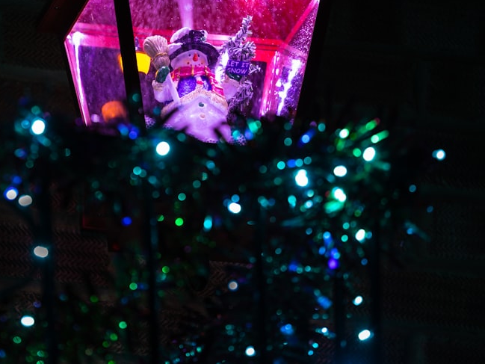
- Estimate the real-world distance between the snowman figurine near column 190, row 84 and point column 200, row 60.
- 0.7 inches.
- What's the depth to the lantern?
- 42.7 inches.
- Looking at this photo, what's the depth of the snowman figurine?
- 42.3 inches.
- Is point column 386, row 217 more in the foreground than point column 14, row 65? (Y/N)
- Y.
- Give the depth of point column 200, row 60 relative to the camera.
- 42.4 inches.
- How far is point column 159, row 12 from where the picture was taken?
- 42.5 inches.
